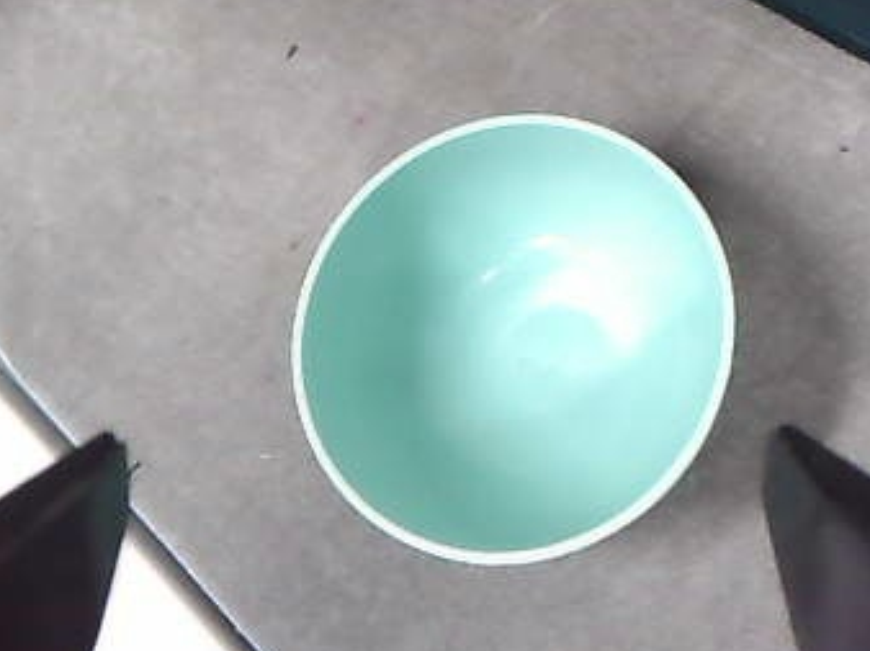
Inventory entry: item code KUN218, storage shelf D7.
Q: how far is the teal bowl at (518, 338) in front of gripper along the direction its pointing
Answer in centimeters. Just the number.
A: 21.0
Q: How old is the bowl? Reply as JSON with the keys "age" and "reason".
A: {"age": null, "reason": "The photo can't show how old the bowl is."}
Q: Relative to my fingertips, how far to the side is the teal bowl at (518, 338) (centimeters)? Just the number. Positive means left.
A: -2.2
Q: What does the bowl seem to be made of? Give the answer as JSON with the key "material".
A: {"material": "smooth, shiny material, possibly plastic or ceramic"}
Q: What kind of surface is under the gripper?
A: It is a flat, mottled grey surface with a few small dark specks.
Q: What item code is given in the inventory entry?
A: The item code in the entry is KUN218.
